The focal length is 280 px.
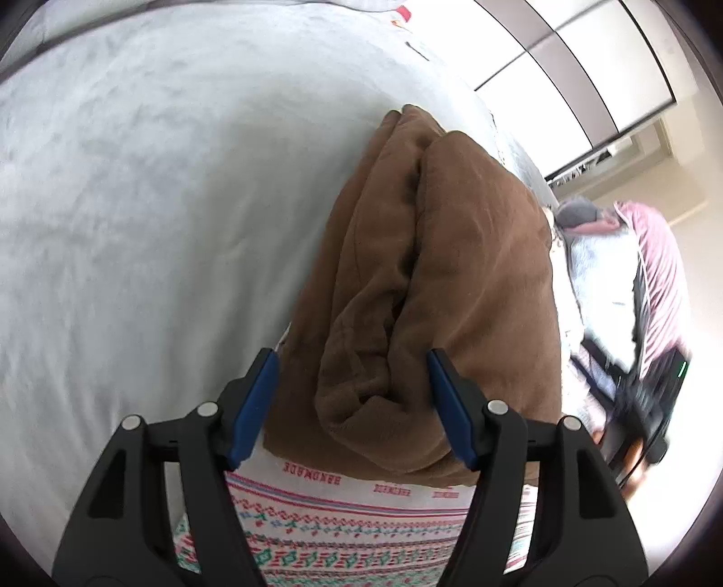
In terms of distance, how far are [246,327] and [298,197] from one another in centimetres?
10.7

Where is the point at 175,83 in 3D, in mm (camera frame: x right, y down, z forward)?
(-154, -178, 153)

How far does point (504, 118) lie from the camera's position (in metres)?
1.54

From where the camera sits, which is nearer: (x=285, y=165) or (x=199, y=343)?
(x=199, y=343)

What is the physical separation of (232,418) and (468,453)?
6.9 centimetres

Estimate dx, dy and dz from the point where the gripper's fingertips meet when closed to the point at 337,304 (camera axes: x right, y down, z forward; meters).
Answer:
(-0.007, -0.026, 0.012)

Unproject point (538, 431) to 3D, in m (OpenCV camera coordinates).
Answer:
(0.059, 0.045, 0.063)

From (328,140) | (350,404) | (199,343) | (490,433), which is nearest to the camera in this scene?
(490,433)

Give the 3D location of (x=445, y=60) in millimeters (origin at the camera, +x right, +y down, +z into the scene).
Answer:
(676, -1640, 1400)

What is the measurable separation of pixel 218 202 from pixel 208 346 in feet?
0.30

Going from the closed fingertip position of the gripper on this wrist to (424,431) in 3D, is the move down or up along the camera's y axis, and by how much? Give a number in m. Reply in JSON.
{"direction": "down", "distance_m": 0.022}

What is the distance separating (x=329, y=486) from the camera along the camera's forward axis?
0.15 metres

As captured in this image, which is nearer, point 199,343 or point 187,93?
point 199,343

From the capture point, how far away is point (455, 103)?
2.057 feet

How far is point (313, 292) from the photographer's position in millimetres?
148

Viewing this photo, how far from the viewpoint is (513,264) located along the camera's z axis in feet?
0.61

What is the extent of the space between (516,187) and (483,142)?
0.55m

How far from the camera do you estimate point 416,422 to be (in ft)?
0.32

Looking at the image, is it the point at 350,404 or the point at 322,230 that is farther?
the point at 322,230

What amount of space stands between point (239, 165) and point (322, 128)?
0.11 metres

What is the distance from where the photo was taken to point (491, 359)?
0.15 metres

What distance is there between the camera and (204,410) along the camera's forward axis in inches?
2.76

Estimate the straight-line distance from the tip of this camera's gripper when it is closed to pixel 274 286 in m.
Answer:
0.07

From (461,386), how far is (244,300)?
0.13 m

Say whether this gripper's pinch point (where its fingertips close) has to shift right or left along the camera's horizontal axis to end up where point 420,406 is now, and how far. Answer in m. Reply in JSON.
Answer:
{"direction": "right", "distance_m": 0.027}

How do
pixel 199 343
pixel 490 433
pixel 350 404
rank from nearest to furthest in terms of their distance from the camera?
pixel 490 433, pixel 350 404, pixel 199 343

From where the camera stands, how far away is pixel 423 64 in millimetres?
643
